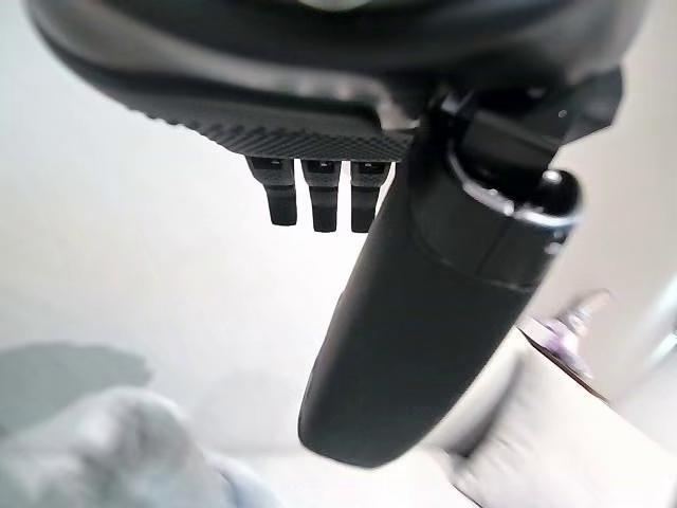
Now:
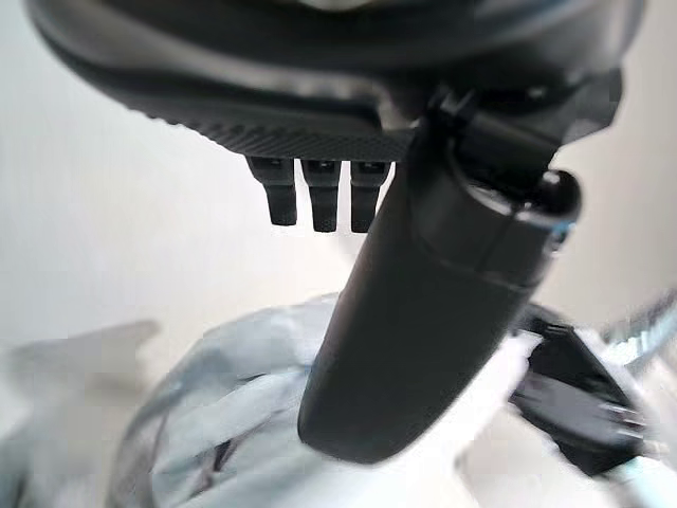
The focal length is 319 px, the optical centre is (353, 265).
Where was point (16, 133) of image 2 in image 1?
[78, 221]
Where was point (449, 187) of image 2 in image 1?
on the gripper
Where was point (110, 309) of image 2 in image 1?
[234, 379]
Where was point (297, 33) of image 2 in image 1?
on the gripper
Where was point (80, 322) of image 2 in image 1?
[211, 404]
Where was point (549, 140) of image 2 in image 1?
on the gripper
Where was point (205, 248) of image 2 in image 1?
[303, 278]
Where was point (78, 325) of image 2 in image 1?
[210, 408]
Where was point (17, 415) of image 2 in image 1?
out of view
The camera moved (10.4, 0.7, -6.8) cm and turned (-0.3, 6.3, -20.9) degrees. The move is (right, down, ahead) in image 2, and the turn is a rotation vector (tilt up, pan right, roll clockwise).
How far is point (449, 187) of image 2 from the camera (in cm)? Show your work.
Match in image 1: it moves with the camera, so can't triangulate
Depth ≈ 4.9 cm
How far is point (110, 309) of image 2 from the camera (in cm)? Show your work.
Match in image 1: (234, 379)
Lens distortion: small
Without the rotation = (234, 379) rotated by (0.3, -6.3, 20.9) degrees = (158, 324)
Shift in x = 158 − 110 = 48 px
Pixels from centre = 158 − 353 = -195 px
Depth = (focal length × move right − pixels from centre × move ahead) / shift = (319 × 10.4 − (-195) × (-6.8)) / 48 = (3317.6 − 1326) / 48 = 1991.6 / 48 = 41.5 cm
